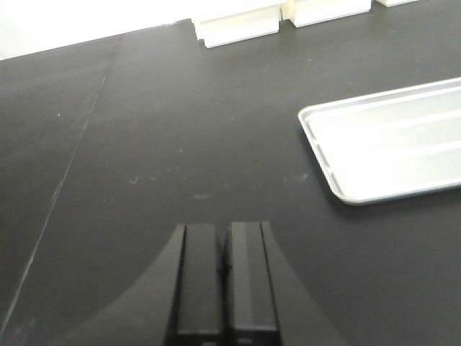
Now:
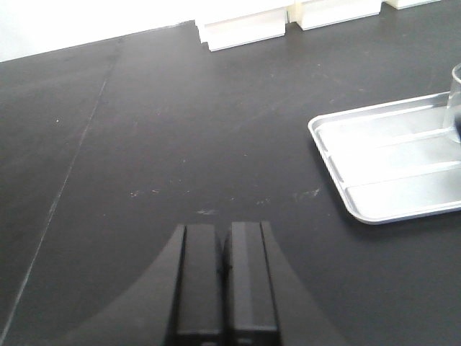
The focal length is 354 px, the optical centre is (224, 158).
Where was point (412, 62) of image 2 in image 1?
[398, 56]
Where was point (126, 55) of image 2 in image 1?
[124, 52]
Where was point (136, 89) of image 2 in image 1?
[134, 84]
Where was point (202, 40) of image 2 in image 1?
[199, 37]
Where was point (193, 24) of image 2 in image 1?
[189, 22]
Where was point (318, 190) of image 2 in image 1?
[306, 175]
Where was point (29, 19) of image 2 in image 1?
[29, 17]
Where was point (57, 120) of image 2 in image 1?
[58, 114]
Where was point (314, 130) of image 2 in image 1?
[304, 120]
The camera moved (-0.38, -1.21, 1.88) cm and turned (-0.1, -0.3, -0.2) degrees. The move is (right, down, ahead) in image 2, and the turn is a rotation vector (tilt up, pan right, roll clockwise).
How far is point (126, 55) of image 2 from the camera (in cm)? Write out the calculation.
Match in image 1: (124, 52)
Lens distortion: small
Without the rotation = (124, 52) rotated by (0.1, 0.3, 0.2) degrees = (126, 51)
Disparity in y = 51 - 55 = -4 px, too small to triangulate
Estimated depth ≈ 67.4 cm
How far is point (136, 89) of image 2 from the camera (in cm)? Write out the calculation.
Match in image 1: (134, 84)
Lens distortion: small
Without the rotation = (134, 84) rotated by (0.1, 0.3, 0.2) degrees = (136, 83)
Disparity in y = 83 - 89 = -6 px, too small to triangulate
Estimated depth ≈ 54.3 cm
